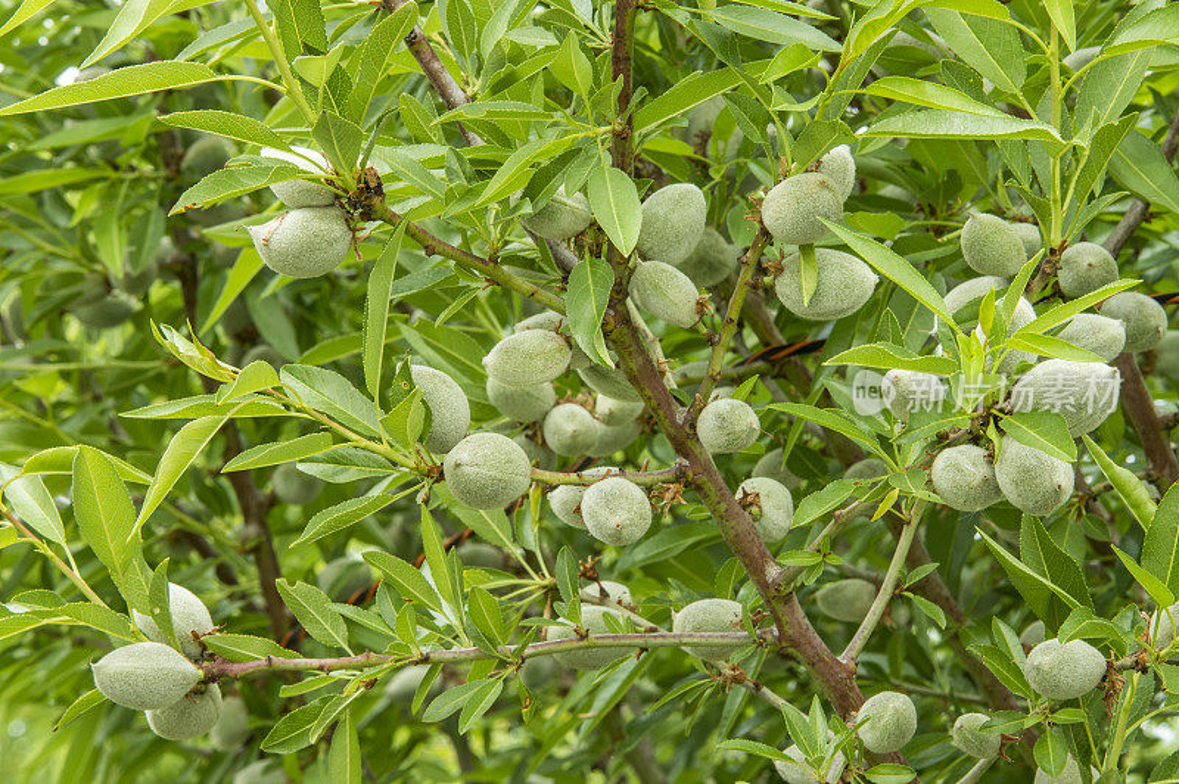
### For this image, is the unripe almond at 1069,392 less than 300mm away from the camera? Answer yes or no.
no

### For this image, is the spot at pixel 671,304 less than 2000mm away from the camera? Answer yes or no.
yes

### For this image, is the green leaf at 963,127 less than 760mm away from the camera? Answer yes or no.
yes

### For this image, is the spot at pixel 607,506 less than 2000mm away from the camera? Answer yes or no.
yes

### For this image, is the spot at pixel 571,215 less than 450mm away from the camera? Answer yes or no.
no

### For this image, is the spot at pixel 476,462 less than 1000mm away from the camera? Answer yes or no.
yes

